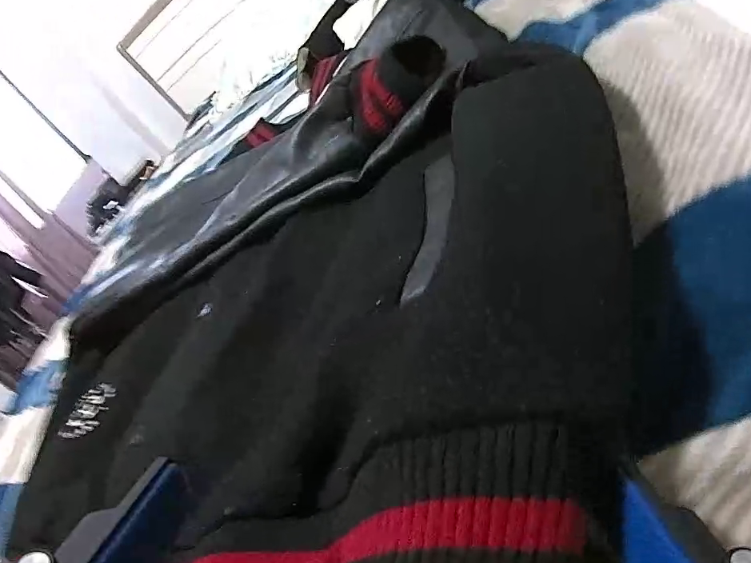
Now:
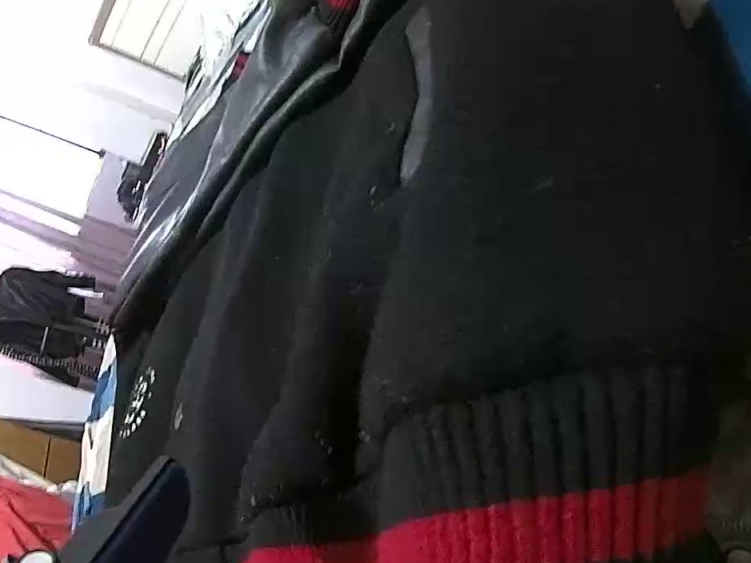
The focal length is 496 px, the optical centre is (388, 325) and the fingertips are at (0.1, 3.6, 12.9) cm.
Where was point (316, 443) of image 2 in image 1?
[294, 474]
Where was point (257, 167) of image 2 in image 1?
[257, 240]
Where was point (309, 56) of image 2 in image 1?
[335, 160]
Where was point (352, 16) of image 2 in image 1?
[382, 139]
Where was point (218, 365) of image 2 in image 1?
[196, 400]
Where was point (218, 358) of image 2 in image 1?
[196, 394]
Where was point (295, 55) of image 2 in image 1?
[322, 154]
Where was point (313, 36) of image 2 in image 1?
[343, 143]
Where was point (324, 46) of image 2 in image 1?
[350, 156]
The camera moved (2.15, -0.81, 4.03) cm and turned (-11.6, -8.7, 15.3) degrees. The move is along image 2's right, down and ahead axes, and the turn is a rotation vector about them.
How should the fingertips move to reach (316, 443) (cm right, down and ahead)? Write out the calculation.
Same point in image 1: (294, 474)
Lens distortion: small
Without the rotation = (294, 474) rotated by (11.6, 8.7, -15.3) degrees = (399, 378)
Parallax in x = 399 − 316 = 83 px
Pixels from centre = 399 − 388 = 11 px
Depth = (focal length × move right − pixels from centre × move ahead) / parallax = (496 × 2.15 − 11 × 4.03) / 83 = (1066.4 − 44.33) / 83 = 1022.07 / 83 = 12.3 cm
Right of the camera = (x − centre x) × depth / focal length = (316 − 388) × 12.3 / 496 = -1.8 cm
Down from the camera = (y − centre y) × depth / focal length = (443 − 325) × 12.3 / 496 = 2.9 cm
Offset = (right, down, depth) − fingertips = (-1.8, 2.9, 12.3) − (0.1, 3.6, 12.9) = (-1.9, -0.7, -0.6) cm
Is that point where the fingertips would close? yes
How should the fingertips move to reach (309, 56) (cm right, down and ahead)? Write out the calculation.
Same point in image 1: (335, 160)
Lens distortion: too large to triangulate
Depth by eye ≈ 27.6 cm
Right of the camera ≈ -4.9 cm
Down from the camera ≈ -16.9 cm
Offset = (right, down, depth) − fingertips = (-4.9, -16.9, 27.6) − (0.1, 3.6, 12.9) = (-5.0, -20.5, 14.7) cm
Is that point where the fingertips would close? no
